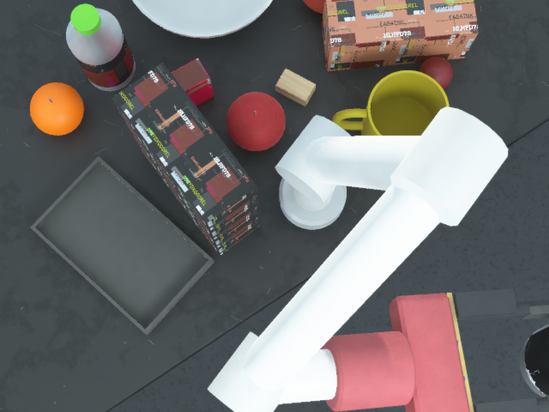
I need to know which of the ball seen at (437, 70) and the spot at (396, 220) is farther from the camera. ball seen at (437, 70)
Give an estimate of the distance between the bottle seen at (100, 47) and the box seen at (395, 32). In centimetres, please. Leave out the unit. 32.7
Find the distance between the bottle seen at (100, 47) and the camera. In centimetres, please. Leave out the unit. 105.9
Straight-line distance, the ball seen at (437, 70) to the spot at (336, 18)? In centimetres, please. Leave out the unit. 13.7
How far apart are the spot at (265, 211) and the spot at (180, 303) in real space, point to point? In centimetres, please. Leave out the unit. 14.6
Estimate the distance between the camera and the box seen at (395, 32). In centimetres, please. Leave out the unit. 110.0
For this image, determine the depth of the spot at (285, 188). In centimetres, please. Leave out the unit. 112.1
